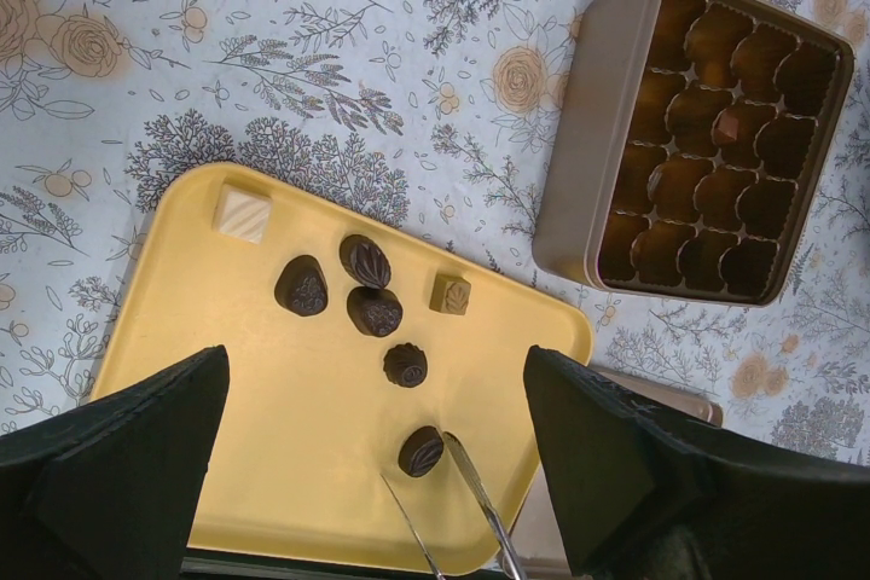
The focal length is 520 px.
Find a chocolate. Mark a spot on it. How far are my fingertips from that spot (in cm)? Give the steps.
Where the fingertips would meet: at (379, 361), depth ≈ 14.9 cm
Chocolate: at (300, 290), depth ≈ 29.1 cm
Forward = object depth − fingertip depth = 29.1 − 14.9 = 14.2 cm
Right of the fingertips ≈ -4.6 cm
Down from the fingertips ≈ -2.1 cm
Distance = √(forward² + right² + down²) = √(14.2² + (-4.6)² + (-2.1)²) = 15.1 cm
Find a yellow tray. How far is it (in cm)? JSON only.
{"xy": [318, 423], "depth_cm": 33.1}
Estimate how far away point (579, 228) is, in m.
0.315
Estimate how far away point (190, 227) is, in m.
0.274
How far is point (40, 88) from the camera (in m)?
0.240
